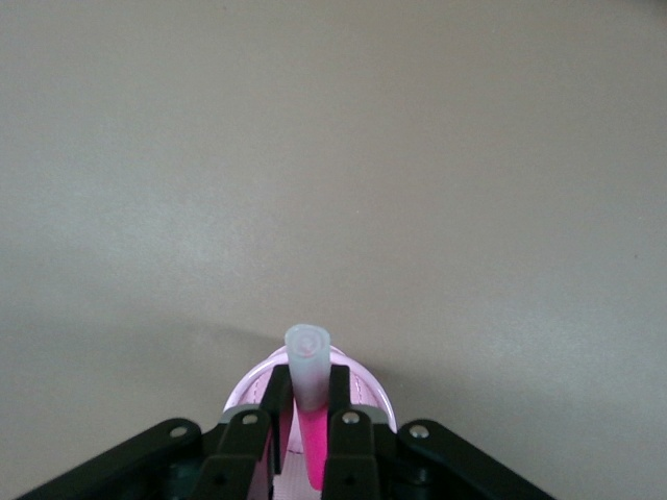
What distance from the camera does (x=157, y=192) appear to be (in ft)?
0.997

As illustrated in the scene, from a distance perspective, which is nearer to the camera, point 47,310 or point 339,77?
point 47,310

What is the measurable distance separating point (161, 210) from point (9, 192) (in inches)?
4.34

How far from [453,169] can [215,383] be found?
246mm

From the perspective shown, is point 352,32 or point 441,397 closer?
point 441,397

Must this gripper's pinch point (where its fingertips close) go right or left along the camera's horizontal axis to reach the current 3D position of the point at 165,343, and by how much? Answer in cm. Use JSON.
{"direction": "left", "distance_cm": 11.3}

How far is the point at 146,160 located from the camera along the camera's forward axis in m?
0.306

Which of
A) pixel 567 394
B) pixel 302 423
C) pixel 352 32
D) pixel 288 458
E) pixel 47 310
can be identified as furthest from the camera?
pixel 352 32

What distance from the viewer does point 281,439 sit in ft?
0.434

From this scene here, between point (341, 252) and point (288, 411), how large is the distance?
0.173 metres

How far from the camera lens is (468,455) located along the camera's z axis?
10.1cm

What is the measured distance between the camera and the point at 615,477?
11.88 inches

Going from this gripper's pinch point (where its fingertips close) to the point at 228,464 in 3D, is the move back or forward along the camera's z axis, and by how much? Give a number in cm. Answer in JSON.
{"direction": "back", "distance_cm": 7.3}

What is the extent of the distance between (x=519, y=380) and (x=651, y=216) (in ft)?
0.589

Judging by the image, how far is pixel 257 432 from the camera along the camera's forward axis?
11.2cm

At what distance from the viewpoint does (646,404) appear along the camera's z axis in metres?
0.311

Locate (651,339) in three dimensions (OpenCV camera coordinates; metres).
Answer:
(0.251, 0.067, 0.319)

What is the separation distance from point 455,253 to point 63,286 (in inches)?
11.54

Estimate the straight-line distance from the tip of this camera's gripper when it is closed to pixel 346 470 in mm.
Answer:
77

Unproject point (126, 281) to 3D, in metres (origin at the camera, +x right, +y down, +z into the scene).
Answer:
(-0.153, 0.020, 0.293)

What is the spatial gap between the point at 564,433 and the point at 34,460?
379mm

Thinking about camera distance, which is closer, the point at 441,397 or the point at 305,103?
the point at 441,397

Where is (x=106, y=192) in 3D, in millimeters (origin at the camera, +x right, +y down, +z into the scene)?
(-172, -47, 301)

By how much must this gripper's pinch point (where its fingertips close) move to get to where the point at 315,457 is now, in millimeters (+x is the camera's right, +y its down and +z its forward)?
(1, 26, 9)

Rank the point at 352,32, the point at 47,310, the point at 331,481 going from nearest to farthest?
the point at 331,481
the point at 47,310
the point at 352,32

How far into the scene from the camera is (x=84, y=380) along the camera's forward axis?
0.926 feet

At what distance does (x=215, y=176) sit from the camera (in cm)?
30.9
